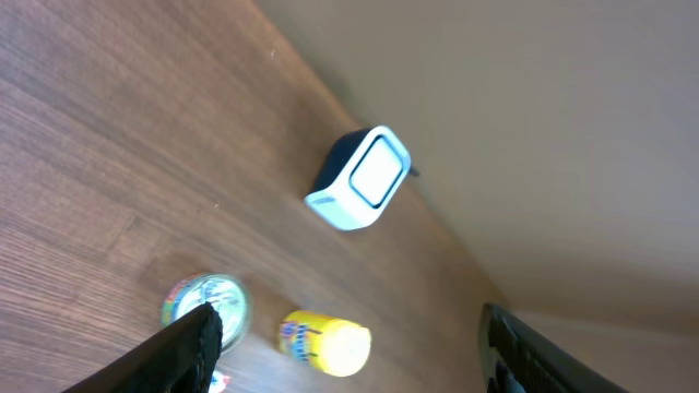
To fit around the can @ (323, 340), the fingers should spread 5.4 cm.
The physical length of the can @ (323, 340) comes to roughly 10.7 cm.
The depth of the can @ (323, 340) is 36.1 cm.
